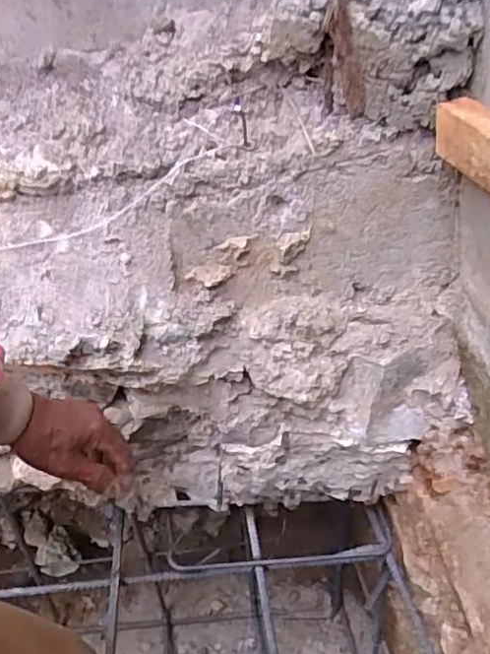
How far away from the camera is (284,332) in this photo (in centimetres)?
76.4

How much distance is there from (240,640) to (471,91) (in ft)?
3.950

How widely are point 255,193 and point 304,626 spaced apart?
1111 millimetres

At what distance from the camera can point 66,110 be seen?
680 mm

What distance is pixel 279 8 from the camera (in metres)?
0.624

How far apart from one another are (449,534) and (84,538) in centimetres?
91.2

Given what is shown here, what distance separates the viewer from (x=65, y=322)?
722 mm

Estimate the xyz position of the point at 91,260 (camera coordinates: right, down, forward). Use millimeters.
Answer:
(-180, -77, 706)

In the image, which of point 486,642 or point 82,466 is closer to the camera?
point 82,466

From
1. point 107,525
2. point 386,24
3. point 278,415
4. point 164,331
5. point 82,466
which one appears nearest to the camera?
point 82,466

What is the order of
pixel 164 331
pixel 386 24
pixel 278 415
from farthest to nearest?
pixel 278 415 > pixel 164 331 > pixel 386 24

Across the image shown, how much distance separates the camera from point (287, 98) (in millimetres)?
687

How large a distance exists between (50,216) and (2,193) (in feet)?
0.182

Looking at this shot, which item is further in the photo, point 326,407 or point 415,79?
point 326,407

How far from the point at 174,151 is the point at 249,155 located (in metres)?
0.083

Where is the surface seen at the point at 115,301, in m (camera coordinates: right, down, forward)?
(-0.155, -0.029, 0.722)

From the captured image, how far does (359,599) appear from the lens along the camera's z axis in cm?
139.2

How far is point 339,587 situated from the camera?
4.668 ft

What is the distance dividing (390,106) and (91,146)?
33.3 cm

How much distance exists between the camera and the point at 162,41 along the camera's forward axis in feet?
2.256

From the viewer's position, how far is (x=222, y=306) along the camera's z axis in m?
0.747

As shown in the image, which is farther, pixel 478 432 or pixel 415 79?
pixel 478 432

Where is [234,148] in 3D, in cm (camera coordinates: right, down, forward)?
(-1.2, -19.7, 68.3)
